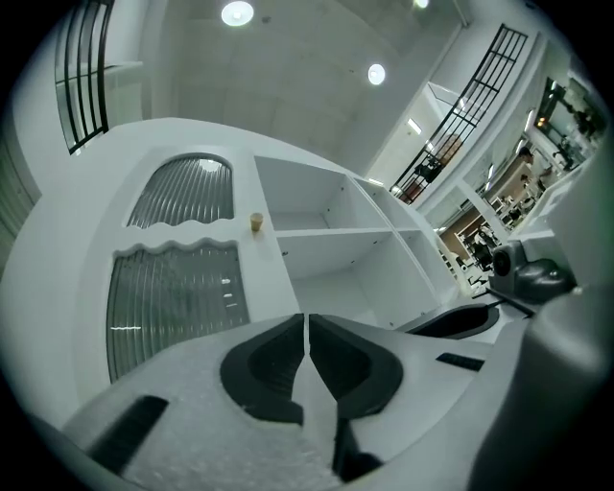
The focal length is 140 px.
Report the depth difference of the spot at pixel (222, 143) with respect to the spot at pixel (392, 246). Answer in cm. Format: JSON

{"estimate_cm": 49.7}

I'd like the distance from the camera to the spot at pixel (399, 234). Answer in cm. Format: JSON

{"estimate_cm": 43.3}

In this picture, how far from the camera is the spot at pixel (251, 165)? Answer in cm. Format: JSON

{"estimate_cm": 32.0}

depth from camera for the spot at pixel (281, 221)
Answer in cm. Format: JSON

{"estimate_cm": 59.8}

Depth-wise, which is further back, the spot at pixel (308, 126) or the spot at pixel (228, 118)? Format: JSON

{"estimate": "spot at pixel (308, 126)"}

